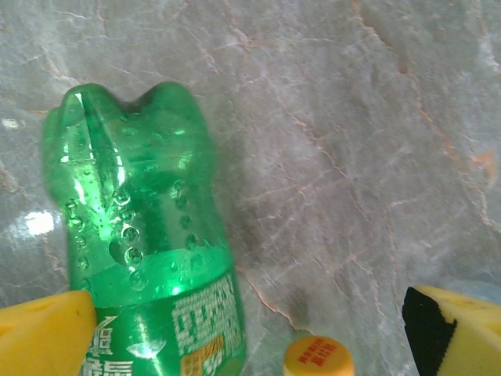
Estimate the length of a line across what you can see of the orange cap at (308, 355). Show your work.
Actual span ≈ 2.8 cm
Opposite edges: (284, 355), (351, 355)
Span in the image = 351 - 284 = 67 px
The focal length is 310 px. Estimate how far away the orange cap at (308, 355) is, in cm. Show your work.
Depth = focal length · actual span / span in the image = 310 · 2.8 / 67 = 13.0 cm
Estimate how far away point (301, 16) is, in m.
0.15
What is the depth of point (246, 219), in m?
0.15
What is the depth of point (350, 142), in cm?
15.8
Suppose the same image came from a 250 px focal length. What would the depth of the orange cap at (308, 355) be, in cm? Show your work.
Depth = focal length · actual span / span in the image = 250 · 2.8 / 67 = 10.4 cm
